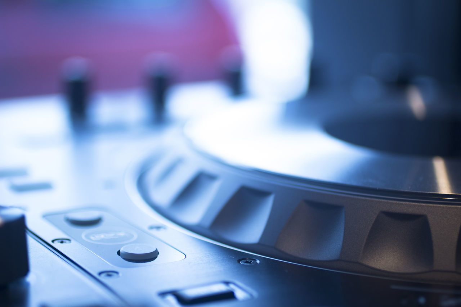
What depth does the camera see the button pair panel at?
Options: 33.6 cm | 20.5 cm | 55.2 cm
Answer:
20.5 cm
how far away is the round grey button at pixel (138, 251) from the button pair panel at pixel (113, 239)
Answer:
1.4 cm
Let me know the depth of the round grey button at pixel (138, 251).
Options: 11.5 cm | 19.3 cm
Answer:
19.3 cm
